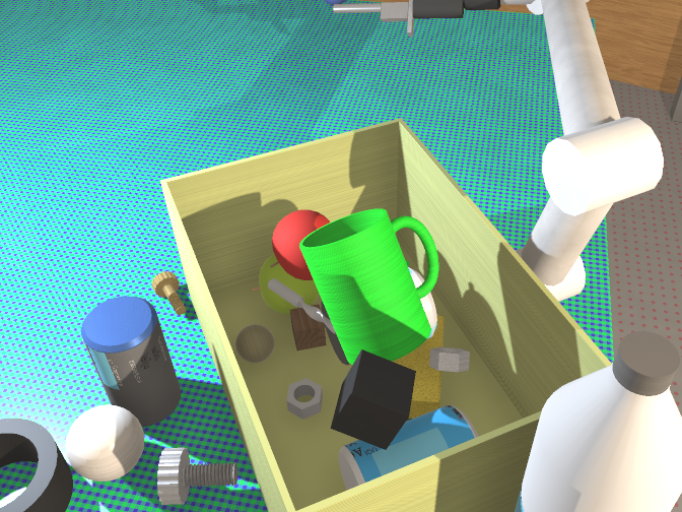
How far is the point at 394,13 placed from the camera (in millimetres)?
948

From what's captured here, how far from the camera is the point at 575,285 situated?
2.275 ft

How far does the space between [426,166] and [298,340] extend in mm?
223

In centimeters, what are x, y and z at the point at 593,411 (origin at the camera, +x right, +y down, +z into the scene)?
(13.7, 8.5, 39.4)

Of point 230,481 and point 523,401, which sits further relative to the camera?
point 523,401

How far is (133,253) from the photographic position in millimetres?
896

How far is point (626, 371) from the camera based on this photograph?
1.209 feet

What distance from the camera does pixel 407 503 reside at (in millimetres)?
513

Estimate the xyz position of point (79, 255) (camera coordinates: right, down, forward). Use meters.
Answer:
(-0.315, -0.001, 0.897)

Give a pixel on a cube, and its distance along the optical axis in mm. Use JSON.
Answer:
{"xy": [307, 329], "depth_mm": 754}

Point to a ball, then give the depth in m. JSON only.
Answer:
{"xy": [105, 443], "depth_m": 0.637}

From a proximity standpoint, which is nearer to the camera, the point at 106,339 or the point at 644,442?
the point at 644,442

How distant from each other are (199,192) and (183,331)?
0.16m

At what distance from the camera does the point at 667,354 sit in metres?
0.37

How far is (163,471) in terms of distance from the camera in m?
0.63

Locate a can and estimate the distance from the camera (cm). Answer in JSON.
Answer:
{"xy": [132, 358], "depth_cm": 64.5}

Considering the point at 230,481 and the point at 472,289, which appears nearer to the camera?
the point at 230,481

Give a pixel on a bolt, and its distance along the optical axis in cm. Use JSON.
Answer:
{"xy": [188, 475], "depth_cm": 64.4}

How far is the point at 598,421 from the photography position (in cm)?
39.1

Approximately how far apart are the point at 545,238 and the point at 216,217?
33.8 cm

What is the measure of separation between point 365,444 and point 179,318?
0.985 ft
